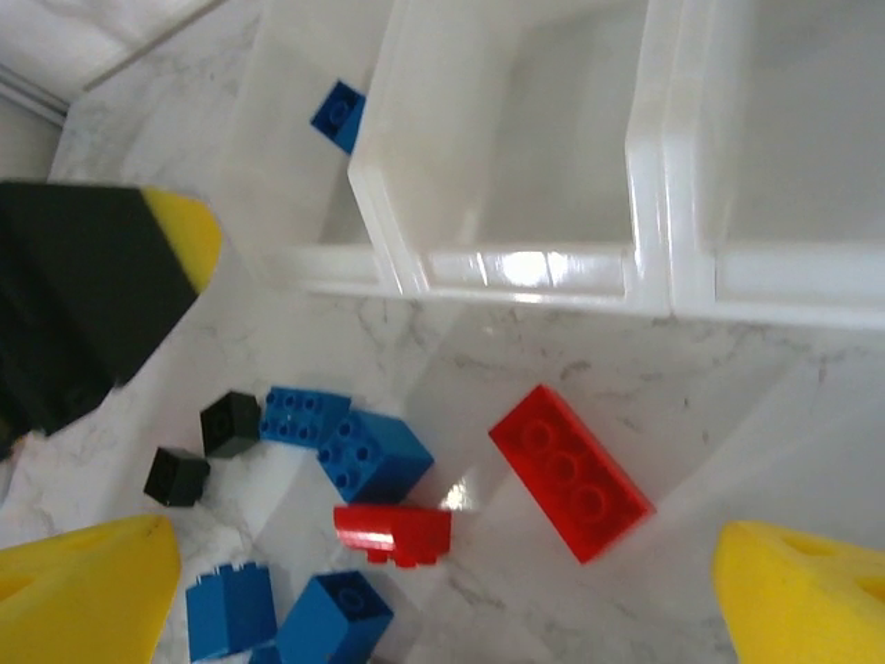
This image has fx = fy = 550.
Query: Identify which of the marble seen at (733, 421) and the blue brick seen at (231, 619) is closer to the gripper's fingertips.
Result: marble
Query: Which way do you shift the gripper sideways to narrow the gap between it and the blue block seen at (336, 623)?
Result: left
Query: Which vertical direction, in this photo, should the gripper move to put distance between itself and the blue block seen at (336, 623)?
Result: up
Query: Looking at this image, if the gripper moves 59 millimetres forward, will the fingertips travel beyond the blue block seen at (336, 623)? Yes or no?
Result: no
